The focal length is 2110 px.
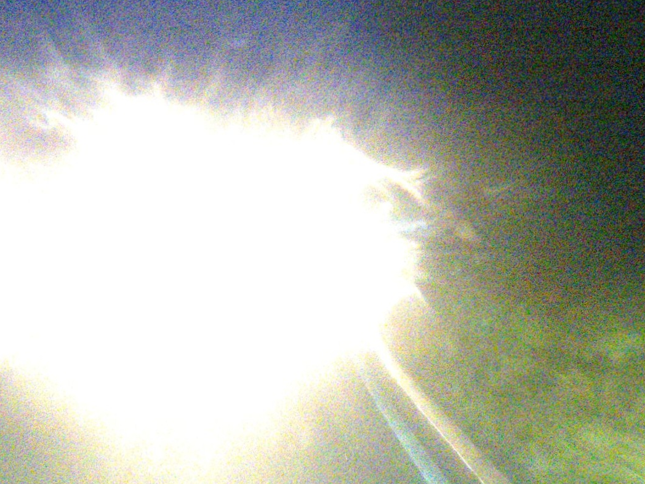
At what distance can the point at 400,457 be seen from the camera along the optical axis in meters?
13.5

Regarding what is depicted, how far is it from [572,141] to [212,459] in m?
21.1

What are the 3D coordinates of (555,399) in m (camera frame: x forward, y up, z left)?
(14.34, -1.06, -1.57)

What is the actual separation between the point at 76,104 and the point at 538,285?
1218 inches

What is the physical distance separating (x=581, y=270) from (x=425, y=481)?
32.9 feet

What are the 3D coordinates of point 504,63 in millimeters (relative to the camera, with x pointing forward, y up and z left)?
(43936, 3682, -3781)

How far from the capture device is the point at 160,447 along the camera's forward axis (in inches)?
539

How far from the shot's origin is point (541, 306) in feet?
70.4

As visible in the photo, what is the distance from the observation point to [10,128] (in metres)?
52.6

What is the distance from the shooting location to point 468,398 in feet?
52.8

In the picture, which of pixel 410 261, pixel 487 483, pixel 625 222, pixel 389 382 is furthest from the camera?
pixel 410 261

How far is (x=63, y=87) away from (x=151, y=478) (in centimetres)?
4101

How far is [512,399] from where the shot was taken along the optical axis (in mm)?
15485

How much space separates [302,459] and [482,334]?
9072 mm

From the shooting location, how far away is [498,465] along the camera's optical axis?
1316 cm

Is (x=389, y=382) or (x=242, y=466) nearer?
(x=242, y=466)

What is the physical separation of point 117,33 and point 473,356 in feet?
113

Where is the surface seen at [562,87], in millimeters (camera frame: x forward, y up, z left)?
(36098, 2614, -4084)

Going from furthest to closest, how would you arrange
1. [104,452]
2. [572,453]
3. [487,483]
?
1. [104,452]
2. [487,483]
3. [572,453]

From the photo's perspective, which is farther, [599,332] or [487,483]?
[599,332]

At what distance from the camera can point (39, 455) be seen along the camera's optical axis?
13497mm

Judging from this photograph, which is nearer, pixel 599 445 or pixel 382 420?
pixel 599 445

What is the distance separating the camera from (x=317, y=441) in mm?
14421
